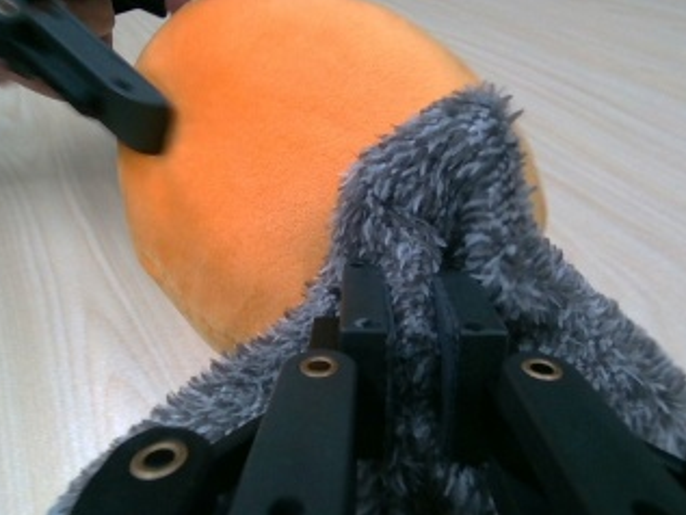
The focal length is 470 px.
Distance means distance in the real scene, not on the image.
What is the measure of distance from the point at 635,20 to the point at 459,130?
36.1cm

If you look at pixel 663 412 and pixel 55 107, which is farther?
pixel 55 107

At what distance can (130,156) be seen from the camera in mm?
150

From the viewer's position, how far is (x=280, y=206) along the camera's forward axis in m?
0.120

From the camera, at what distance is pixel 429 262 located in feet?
0.298

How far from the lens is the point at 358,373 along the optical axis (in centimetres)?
7.2

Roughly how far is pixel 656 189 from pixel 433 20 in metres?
0.242

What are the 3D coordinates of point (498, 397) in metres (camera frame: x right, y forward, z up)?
(0.022, 0.067, -0.020)

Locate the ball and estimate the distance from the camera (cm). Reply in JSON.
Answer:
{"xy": [265, 161], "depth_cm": 12.9}

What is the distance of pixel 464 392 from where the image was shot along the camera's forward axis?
72mm

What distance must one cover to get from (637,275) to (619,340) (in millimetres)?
122

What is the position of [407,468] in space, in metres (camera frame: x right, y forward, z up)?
(0.011, 0.079, -0.036)

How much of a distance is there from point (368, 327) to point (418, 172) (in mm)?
35

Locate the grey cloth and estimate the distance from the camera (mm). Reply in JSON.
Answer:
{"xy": [438, 182], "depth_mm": 91}

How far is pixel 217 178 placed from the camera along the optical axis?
0.453 feet

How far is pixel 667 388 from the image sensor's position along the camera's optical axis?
0.085 m

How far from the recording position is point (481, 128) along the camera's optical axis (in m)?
0.091

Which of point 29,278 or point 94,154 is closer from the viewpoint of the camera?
point 29,278

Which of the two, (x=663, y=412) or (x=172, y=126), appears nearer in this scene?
(x=663, y=412)
